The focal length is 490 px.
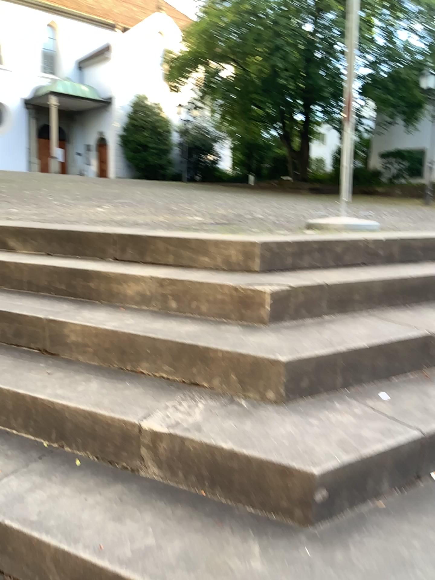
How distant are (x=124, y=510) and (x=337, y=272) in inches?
60.6

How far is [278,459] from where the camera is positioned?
4.01ft

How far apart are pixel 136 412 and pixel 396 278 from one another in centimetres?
163

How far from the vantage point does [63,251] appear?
8.40 ft

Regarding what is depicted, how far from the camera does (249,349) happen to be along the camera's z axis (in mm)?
1600

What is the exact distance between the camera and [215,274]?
7.02 ft

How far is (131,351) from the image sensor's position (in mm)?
1744

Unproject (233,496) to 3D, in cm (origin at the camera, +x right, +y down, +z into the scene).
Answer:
(4, 54, 123)

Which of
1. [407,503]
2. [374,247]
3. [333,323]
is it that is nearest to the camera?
[407,503]

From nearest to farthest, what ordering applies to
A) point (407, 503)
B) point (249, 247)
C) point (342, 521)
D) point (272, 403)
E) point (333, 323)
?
1. point (342, 521)
2. point (407, 503)
3. point (272, 403)
4. point (333, 323)
5. point (249, 247)

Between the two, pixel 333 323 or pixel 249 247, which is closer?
pixel 333 323

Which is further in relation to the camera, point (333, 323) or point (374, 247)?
point (374, 247)

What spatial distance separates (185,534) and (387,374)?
92 cm

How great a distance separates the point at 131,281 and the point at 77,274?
0.31m

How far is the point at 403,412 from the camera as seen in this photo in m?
1.52

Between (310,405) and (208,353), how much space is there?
1.24 feet

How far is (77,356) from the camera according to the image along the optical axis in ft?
6.04

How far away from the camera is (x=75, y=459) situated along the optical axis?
4.70ft

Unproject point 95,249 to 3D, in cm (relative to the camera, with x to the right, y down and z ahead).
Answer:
(-64, -18, 254)

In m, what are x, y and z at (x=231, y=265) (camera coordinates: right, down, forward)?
(0.07, -0.09, 2.27)

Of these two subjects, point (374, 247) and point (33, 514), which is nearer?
point (33, 514)

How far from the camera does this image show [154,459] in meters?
1.37

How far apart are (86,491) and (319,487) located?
23.5 inches
